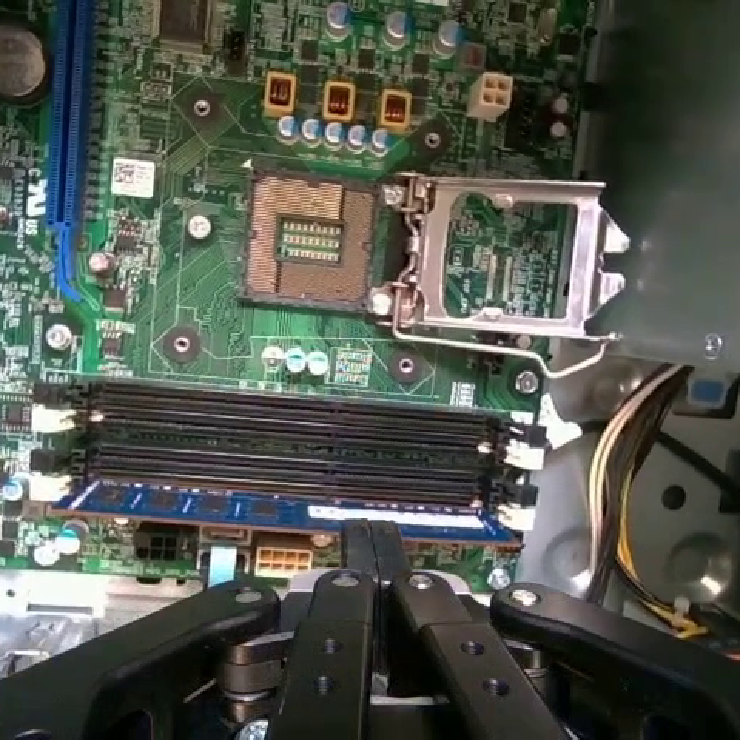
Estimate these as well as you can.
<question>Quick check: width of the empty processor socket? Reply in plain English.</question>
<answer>roughly 39 mm</answer>
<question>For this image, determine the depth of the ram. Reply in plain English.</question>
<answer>The camera is 184 mm from the ram.</answer>
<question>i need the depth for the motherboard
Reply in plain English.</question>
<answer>It's 198 mm away.</answer>
